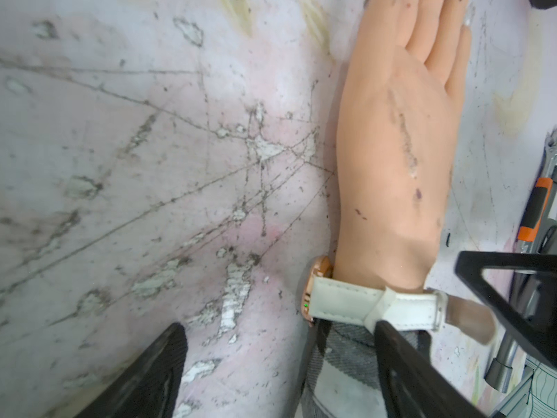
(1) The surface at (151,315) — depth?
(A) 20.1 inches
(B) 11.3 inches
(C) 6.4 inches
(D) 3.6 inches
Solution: D
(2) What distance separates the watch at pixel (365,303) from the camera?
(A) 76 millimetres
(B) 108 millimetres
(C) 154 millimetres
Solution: B
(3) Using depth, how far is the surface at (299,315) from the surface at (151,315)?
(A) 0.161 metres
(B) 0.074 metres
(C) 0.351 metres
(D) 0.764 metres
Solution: B
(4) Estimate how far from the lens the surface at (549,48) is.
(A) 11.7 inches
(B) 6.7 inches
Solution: A
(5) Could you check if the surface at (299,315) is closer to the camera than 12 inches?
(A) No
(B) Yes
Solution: B
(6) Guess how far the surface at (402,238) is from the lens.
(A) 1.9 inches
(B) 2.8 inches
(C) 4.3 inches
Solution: C
